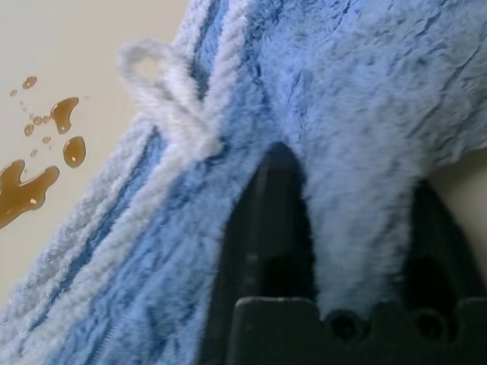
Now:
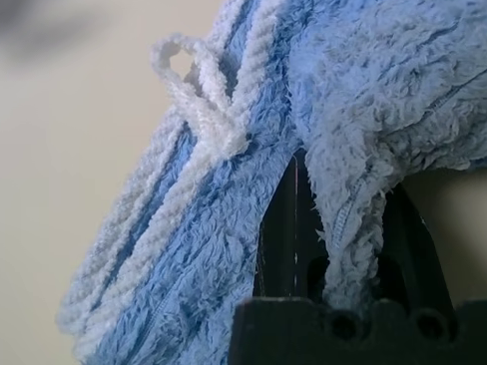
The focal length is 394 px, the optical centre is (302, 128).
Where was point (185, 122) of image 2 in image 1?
moved
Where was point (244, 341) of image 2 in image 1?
on the gripper
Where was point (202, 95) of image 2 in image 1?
moved
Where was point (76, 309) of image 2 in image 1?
moved
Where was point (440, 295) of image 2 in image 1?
on the gripper
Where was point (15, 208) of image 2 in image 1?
out of view
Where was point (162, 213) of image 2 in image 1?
moved
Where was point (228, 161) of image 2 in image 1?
moved
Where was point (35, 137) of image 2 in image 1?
out of view
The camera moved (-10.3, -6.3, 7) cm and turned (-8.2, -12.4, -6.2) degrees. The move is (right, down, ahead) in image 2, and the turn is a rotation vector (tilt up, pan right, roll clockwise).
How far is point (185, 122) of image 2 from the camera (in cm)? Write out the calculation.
In image 1: it moved, so can't triangulate
Depth by eye ~ 13.1 cm
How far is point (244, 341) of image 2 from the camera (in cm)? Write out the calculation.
In image 1: it moves with the camera, so can't triangulate
Depth by eye ~ 5.8 cm
